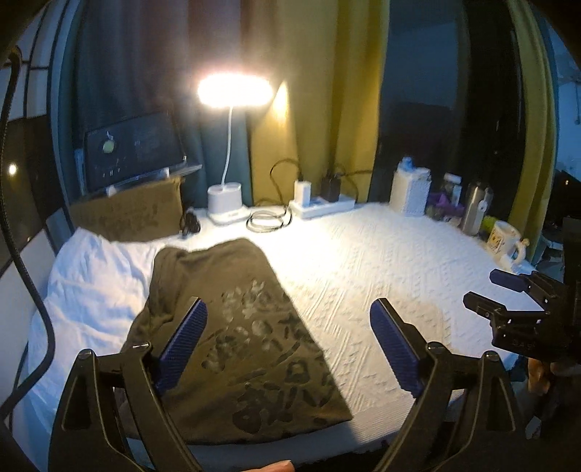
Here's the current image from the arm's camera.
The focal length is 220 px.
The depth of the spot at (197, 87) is 0.384 m.
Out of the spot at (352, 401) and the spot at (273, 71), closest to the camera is the spot at (352, 401).
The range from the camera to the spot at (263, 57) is 0.369 m.
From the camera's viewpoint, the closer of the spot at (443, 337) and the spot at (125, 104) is the spot at (443, 337).
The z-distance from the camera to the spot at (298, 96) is 0.441 m.
